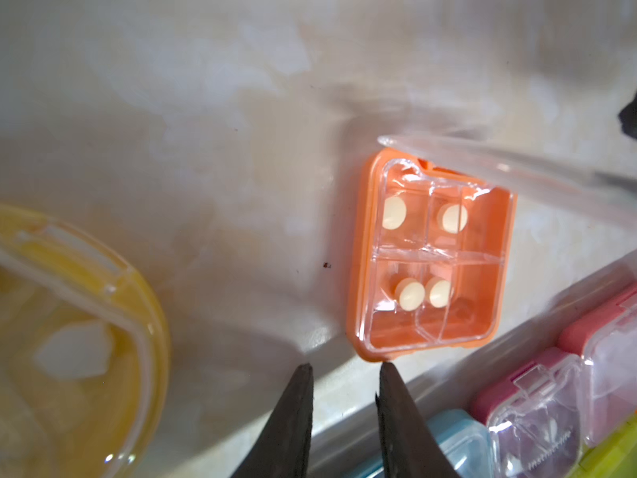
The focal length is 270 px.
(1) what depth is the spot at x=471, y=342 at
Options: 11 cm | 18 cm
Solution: 11 cm
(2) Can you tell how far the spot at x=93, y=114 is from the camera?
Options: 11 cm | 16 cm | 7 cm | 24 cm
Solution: 7 cm
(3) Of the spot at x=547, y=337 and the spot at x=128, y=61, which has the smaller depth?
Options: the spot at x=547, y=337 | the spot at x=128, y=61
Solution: the spot at x=128, y=61
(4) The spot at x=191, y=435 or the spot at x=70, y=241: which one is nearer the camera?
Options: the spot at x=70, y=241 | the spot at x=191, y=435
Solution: the spot at x=70, y=241
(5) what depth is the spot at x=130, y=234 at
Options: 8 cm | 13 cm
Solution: 8 cm
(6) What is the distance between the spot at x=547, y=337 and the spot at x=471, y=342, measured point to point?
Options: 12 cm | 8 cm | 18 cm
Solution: 8 cm
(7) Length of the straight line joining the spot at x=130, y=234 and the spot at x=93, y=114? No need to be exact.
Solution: 3 cm.
